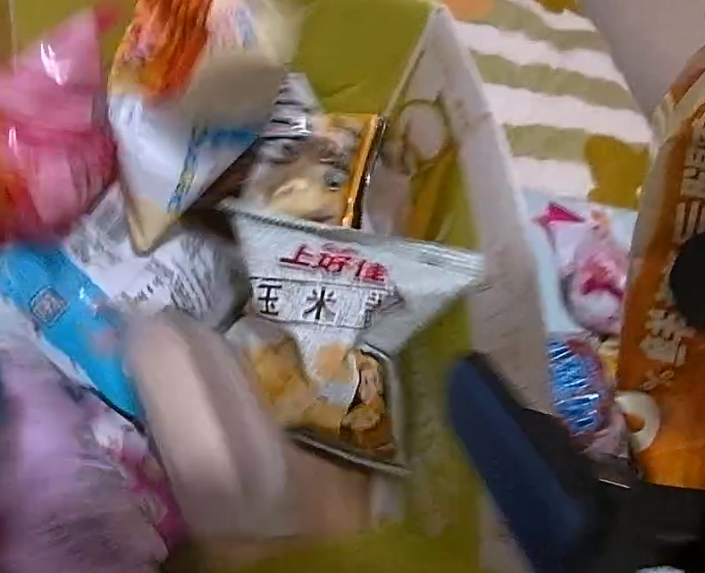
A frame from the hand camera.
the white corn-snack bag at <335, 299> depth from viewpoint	8.7 in
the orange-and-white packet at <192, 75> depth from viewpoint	7.2 in
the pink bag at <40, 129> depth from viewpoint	7.0 in
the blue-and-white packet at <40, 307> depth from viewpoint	7.5 in
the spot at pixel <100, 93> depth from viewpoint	7.6 in
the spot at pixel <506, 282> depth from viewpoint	9.2 in
